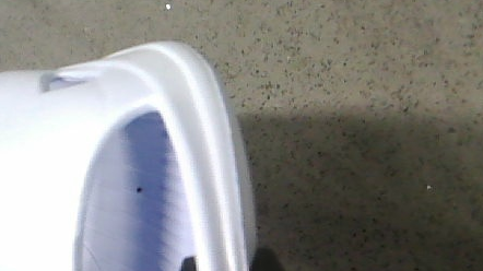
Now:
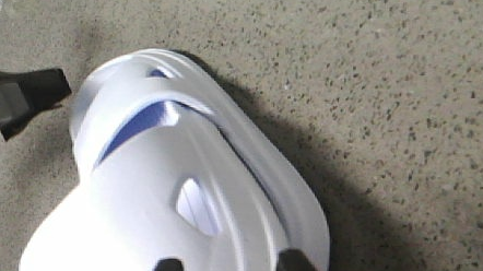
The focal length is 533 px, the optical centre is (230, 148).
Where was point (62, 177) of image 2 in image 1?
out of view
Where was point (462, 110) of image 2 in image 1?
[340, 144]
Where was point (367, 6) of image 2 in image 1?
[266, 92]
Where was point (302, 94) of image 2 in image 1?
hidden
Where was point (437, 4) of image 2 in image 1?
[313, 87]
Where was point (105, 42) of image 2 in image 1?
hidden
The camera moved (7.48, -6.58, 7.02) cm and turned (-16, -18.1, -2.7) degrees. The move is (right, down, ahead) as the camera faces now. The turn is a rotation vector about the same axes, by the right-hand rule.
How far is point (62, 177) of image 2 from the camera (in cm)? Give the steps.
Match in image 1: out of view, so can't triangulate
Estimated depth ≈ 47.0 cm
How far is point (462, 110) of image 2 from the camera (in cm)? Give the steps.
Match in image 1: (340, 144)
Lens distortion: small
With the camera's turn undone = (340, 144) rotated by (16, 18.1, 2.7) degrees = (550, -11)
Disparity in y = -11 - 110 = -121 px
Pixels from centre = -11 - 148 = -159 px
Depth = (focal length × move down - pixels from centre × move ahead) / disparity = (533 × (-6.58) - (-159) × 7.02) / (-121) = (-3507.14 - (-1116.18)) / (-121) = -2390.96 / (-121) = 19.8 cm
